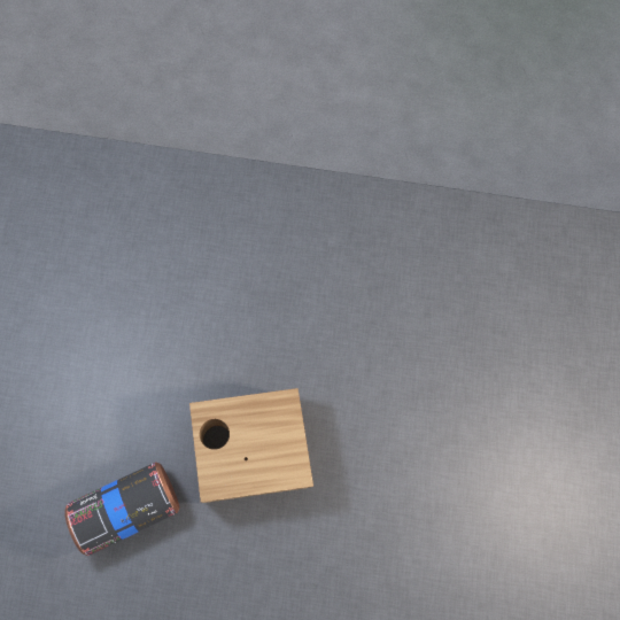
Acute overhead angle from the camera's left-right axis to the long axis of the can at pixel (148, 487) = 27°
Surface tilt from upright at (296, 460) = 90°
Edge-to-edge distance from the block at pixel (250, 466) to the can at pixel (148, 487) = 2.9 centimetres
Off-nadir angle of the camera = 17°
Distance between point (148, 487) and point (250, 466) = 12.1 centimetres
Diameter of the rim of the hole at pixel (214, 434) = 3.6 centimetres
